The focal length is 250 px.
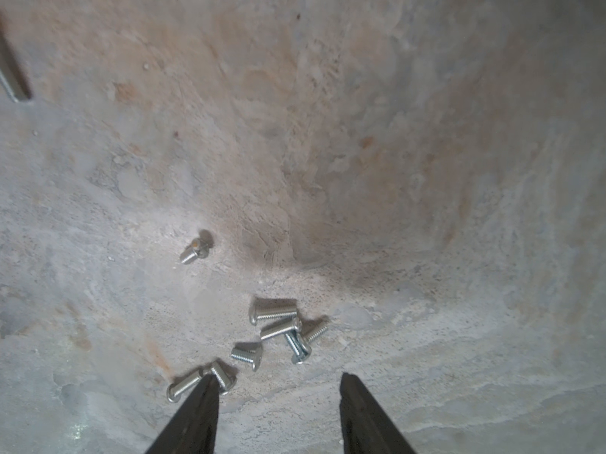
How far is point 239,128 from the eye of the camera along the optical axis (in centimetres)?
10.0

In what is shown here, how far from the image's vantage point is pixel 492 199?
11.7 centimetres

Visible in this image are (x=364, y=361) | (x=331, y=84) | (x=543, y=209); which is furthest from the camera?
(x=364, y=361)

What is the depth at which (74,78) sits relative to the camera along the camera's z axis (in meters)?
0.09

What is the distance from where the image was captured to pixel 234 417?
0.503 feet

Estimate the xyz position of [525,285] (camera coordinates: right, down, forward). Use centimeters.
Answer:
(10.6, 2.6, 13.2)

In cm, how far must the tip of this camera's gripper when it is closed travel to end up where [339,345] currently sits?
5.4

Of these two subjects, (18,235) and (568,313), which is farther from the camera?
(568,313)

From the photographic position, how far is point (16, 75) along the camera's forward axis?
88mm

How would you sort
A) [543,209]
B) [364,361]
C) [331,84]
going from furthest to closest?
1. [364,361]
2. [543,209]
3. [331,84]

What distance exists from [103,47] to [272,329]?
13.1cm

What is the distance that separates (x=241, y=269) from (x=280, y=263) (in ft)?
0.06

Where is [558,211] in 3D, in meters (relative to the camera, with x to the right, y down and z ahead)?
(0.108, -0.006, 0.120)

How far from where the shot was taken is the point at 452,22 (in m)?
0.10

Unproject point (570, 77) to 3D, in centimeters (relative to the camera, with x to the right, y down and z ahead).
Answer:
(9.4, -4.9, 10.3)

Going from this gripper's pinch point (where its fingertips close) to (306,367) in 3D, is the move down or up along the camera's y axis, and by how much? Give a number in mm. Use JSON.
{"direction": "down", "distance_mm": 19}

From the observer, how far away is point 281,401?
0.493 feet

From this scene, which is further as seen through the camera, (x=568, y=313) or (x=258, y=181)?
(x=568, y=313)

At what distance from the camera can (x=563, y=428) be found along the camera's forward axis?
17.0 centimetres

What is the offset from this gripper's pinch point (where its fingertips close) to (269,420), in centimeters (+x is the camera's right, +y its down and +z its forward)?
(-1.3, 6.0, 6.3)

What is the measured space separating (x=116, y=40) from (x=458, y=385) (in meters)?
0.22

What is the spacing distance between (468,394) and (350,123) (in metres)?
0.16

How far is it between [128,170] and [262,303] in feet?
0.27

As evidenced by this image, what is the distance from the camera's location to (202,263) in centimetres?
11.8

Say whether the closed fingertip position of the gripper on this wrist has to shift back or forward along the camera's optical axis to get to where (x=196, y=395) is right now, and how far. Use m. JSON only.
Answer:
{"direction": "back", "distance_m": 0.017}

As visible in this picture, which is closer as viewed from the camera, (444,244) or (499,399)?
(444,244)
